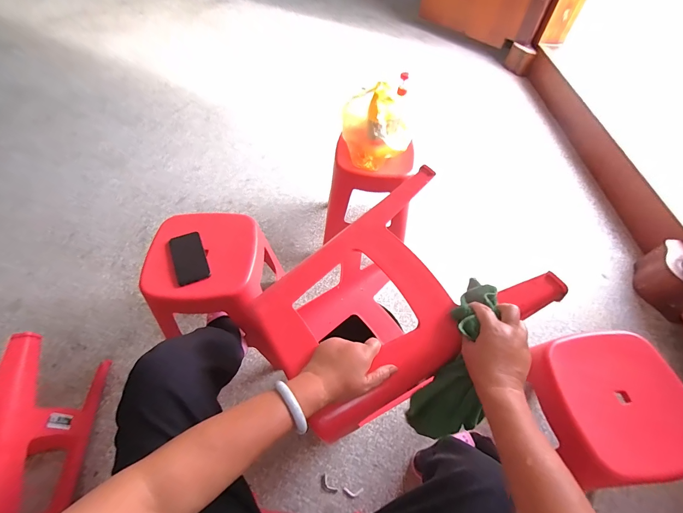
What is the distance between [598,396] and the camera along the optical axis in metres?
0.698

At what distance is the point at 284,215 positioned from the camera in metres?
1.544

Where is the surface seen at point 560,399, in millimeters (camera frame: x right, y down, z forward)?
(485, 316, 689)

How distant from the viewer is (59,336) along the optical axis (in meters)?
1.179

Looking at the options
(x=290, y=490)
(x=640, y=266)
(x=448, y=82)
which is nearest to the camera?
(x=290, y=490)

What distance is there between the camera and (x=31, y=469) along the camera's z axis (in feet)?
2.998

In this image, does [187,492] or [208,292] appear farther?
[208,292]

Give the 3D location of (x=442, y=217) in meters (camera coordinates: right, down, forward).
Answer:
(0.526, -0.204, 1.628)

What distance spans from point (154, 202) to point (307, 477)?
136.1 cm

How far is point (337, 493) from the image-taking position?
91.5 centimetres

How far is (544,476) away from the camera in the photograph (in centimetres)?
32.7

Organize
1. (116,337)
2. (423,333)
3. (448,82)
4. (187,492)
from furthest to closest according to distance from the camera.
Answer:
(448,82), (116,337), (423,333), (187,492)

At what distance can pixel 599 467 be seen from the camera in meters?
0.634

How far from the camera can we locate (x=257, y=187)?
1.645 metres

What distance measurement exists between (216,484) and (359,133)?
94.9 centimetres

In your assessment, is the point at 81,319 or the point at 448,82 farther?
the point at 448,82

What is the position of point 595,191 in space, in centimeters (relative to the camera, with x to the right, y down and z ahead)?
(140.1, -35.7, 171.8)

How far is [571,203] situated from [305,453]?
1801 millimetres

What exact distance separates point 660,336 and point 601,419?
37.98 inches

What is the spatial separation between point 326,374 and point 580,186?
1.960 metres

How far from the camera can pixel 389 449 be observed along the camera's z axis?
98.6 centimetres

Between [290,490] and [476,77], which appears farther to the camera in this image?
[476,77]

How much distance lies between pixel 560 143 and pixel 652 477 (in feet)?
6.173
